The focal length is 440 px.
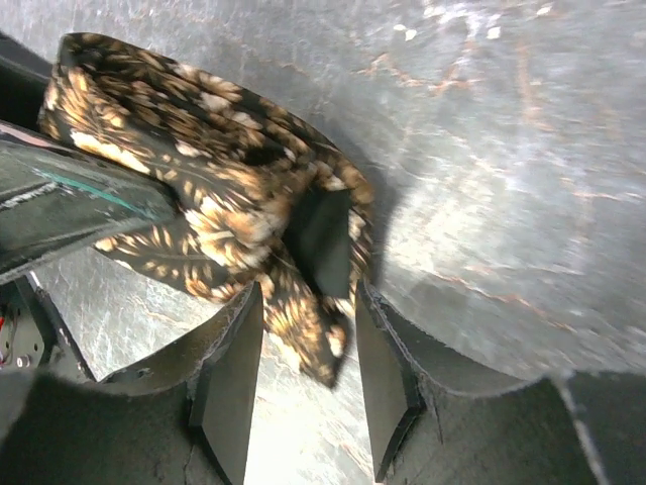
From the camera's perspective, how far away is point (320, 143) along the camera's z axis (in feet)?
0.529

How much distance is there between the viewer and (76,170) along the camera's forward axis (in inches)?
5.14

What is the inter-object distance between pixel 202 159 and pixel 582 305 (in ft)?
0.410

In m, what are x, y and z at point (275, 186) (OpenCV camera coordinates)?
(-0.015, -0.017, 0.135)

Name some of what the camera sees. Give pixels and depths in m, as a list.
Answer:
- roll (210, 192): 0.134 m

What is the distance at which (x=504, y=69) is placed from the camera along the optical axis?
0.149 meters

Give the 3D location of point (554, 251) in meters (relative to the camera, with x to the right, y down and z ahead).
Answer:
(0.074, 0.003, 0.141)

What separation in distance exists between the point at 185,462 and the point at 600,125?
5.63 inches

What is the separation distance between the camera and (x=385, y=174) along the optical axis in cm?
17.4

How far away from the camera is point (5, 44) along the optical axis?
0.149 m

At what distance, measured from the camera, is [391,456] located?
82 millimetres

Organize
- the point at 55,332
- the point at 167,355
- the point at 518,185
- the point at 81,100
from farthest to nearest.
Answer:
1. the point at 55,332
2. the point at 518,185
3. the point at 81,100
4. the point at 167,355

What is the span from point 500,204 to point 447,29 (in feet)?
0.219

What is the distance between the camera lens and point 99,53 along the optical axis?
12.8 centimetres

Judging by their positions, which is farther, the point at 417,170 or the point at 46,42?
the point at 46,42

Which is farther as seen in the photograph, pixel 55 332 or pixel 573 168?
pixel 55 332

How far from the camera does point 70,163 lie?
129mm

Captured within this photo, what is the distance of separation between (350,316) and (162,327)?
13.4 cm
